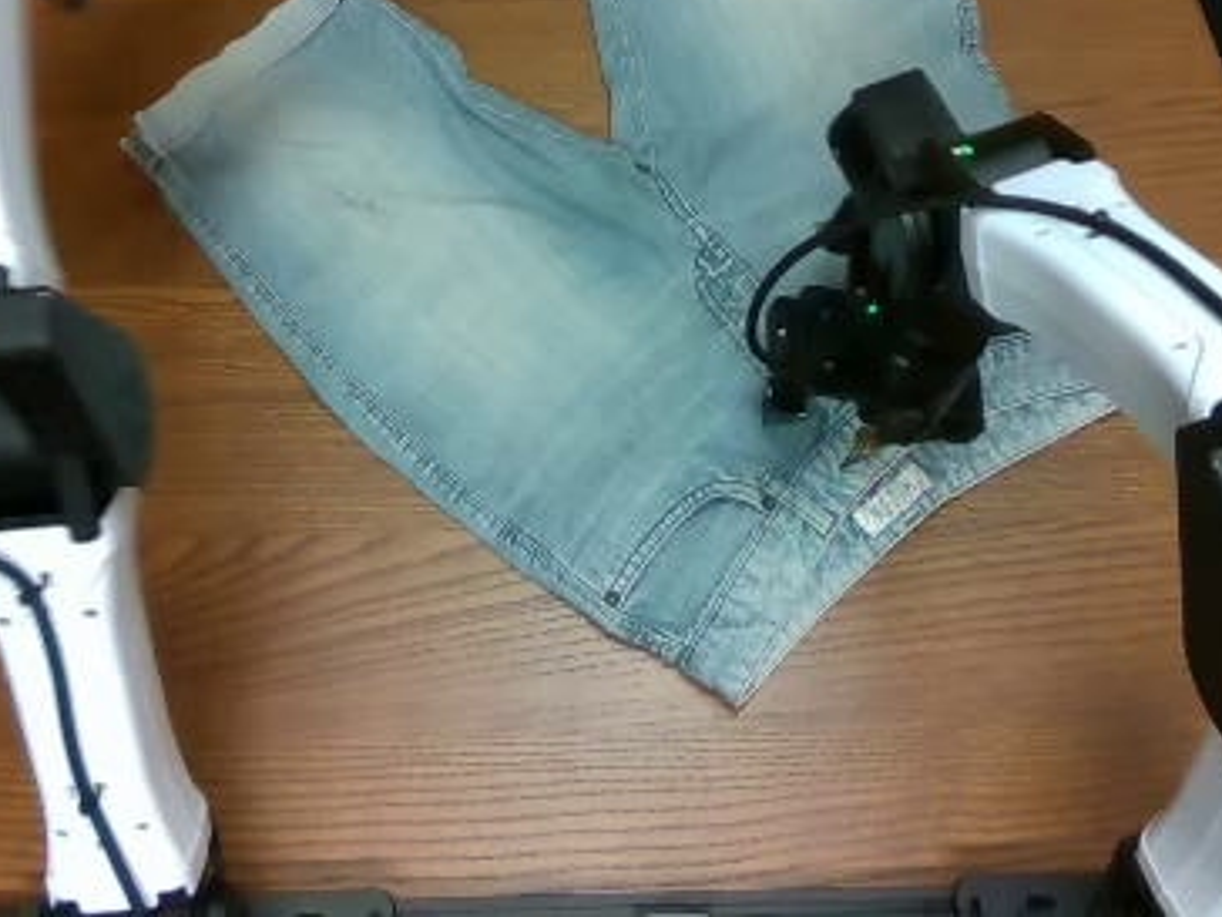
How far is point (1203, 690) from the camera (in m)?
0.526
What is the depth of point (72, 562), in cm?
59.7
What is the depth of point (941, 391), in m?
0.814
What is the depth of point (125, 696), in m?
0.635
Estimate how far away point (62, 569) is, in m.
0.598
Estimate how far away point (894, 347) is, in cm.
77.3
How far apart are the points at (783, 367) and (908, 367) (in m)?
0.071
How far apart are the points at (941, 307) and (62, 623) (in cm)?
41.6
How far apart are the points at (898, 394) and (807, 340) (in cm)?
5.5
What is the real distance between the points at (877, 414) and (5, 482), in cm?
43.8
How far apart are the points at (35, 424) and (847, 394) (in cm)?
41.3
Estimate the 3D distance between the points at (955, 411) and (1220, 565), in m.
0.329
